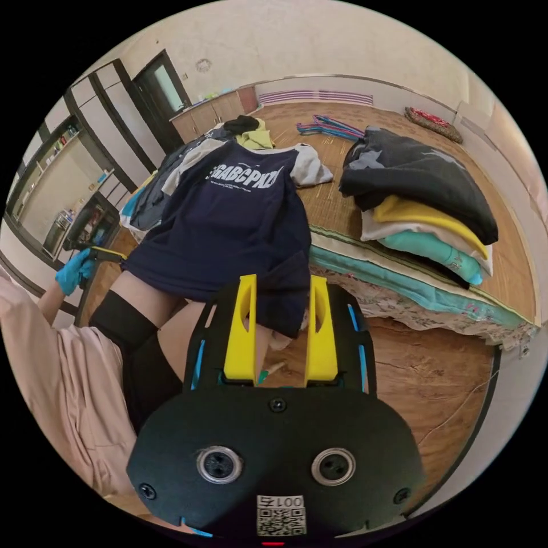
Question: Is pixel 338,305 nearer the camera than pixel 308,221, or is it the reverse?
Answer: Pixel 338,305.

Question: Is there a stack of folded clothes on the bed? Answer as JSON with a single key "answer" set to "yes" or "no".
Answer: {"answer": "yes"}

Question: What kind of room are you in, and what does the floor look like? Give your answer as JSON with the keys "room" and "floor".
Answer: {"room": "bedroom", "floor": "brown wood-look"}

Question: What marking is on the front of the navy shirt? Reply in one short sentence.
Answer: It has large white lettering printed across the chest.

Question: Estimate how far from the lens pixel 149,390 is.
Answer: 14 cm.

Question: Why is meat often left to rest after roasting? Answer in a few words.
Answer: To keep its juices in

